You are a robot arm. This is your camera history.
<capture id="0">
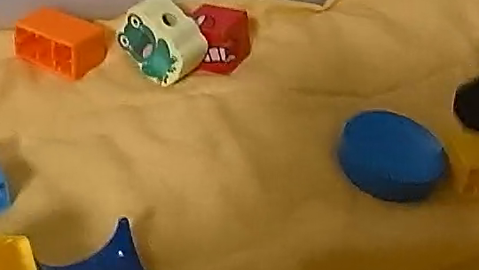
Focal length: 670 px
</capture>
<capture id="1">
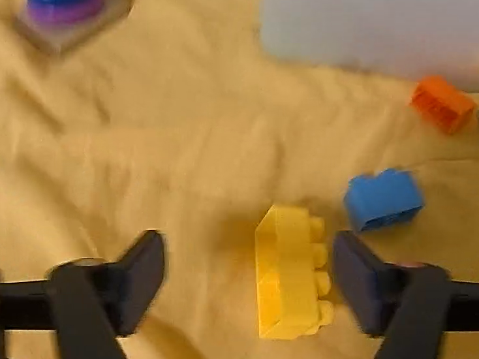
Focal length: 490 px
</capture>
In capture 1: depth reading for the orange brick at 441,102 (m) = 0.25
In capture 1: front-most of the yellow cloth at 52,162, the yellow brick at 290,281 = yellow brick
